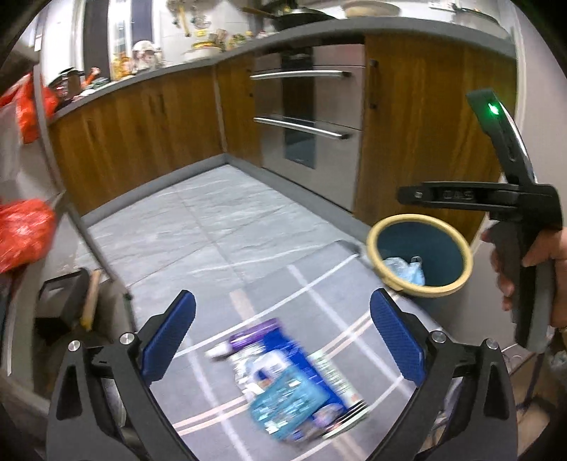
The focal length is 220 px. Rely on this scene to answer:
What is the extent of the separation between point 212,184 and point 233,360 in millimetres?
1165

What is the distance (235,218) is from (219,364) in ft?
2.49

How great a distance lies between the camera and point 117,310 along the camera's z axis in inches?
18.78

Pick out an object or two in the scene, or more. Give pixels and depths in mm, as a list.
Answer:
- grey tiled floor (220, 220): 987 mm
- steel oven (308, 117): 726 mm

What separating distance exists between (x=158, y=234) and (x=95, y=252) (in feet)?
1.47

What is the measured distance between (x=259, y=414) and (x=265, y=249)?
2.095 feet

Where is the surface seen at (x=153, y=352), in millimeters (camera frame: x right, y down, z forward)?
(-49, 45, 63)

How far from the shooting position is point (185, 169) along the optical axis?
52.72 inches

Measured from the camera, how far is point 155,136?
3.544 feet

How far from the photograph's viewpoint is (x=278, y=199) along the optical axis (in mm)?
1094

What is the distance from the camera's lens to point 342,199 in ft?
2.60

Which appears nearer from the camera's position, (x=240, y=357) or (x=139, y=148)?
(x=240, y=357)

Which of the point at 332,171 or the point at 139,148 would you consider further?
the point at 139,148

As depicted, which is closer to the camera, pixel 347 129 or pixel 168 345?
pixel 168 345

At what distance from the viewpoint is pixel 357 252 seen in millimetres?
465

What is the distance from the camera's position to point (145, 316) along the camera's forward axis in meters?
0.59

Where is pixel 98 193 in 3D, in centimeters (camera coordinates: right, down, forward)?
(-113.3, -24.5, 98.6)

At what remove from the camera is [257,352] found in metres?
0.28
